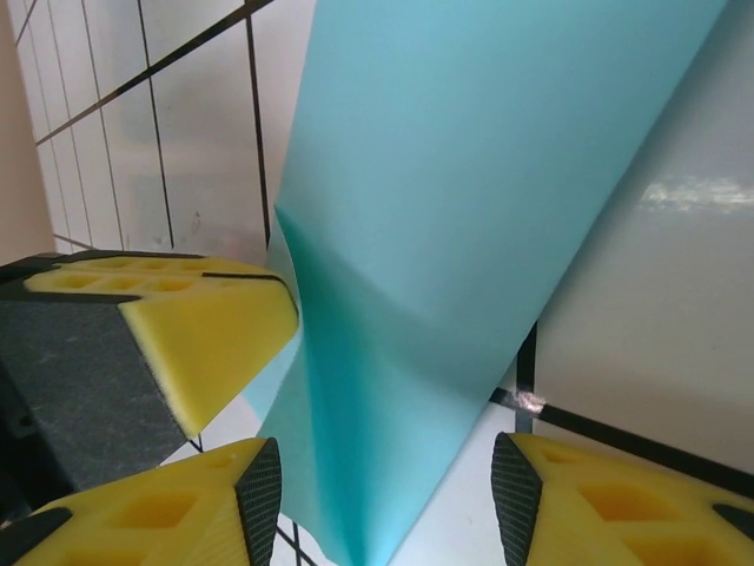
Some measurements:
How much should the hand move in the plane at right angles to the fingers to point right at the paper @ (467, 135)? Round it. Right by 0.02 meters, up by 0.06 meters.
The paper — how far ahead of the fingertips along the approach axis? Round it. 0.03 meters.
